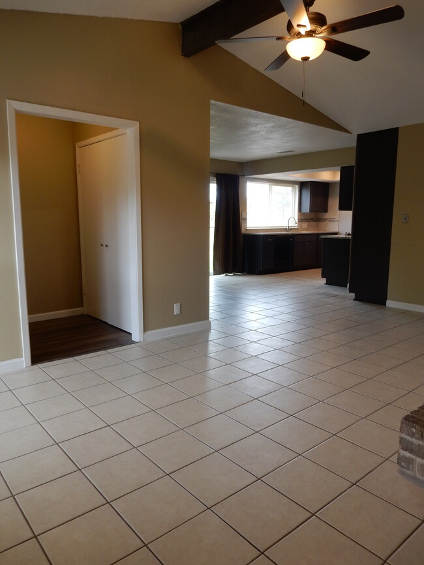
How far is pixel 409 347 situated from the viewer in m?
4.10

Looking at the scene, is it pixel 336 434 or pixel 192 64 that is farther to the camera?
pixel 192 64

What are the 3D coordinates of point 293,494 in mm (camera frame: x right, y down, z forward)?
(381, 994, 1922)

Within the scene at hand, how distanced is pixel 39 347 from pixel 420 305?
4.84m

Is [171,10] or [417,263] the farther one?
[417,263]

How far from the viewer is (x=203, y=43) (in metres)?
3.78

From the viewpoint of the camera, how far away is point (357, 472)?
2086 mm

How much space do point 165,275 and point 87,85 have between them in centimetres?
190

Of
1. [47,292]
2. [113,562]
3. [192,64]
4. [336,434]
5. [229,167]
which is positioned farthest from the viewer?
[229,167]

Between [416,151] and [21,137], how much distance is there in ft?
16.3

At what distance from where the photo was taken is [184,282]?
4480mm

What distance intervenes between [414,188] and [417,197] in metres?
0.13

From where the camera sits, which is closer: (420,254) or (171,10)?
(171,10)

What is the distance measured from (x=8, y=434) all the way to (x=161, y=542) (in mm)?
1295

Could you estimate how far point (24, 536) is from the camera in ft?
5.49

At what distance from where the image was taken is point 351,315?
5469 mm

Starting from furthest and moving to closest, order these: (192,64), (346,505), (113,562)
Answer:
(192,64) > (346,505) > (113,562)

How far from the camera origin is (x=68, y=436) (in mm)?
2414

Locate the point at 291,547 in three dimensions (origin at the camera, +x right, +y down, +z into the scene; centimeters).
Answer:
(31, 105, 162)

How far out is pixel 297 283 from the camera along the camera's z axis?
26.5 feet

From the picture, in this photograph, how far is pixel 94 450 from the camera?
228 centimetres

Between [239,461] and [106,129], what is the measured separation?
3.72m

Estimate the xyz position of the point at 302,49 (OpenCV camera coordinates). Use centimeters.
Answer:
(61, -157, 275)
